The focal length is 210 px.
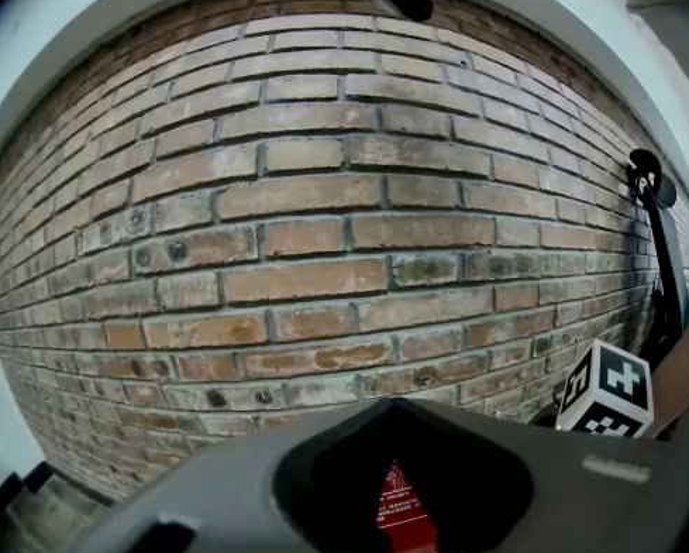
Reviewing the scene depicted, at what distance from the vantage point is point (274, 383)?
1.012ft

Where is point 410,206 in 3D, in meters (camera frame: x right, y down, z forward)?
(0.093, -0.103, 0.294)

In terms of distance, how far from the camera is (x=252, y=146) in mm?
284

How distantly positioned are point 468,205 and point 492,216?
0.05 m

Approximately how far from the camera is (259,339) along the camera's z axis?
0.30m

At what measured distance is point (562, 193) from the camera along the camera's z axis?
0.29m

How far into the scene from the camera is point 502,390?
1.050 ft

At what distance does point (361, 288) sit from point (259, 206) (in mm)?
182

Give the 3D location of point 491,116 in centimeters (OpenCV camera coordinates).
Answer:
(24.7, -30.2, 28.2)

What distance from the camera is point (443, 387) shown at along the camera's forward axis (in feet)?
1.03

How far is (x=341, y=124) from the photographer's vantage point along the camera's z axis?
28.3cm

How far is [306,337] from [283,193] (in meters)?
0.20

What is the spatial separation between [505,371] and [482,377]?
0.06 m

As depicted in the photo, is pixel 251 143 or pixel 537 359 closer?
pixel 251 143

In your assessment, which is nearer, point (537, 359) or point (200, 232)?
point (200, 232)

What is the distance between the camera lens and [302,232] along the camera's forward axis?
29.4 centimetres

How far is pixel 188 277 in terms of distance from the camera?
0.969 ft

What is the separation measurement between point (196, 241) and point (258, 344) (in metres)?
0.17

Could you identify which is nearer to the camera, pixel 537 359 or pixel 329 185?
pixel 329 185

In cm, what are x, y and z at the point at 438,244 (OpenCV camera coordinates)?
(14.0, -5.0, 29.8)

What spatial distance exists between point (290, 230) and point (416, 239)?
177 mm
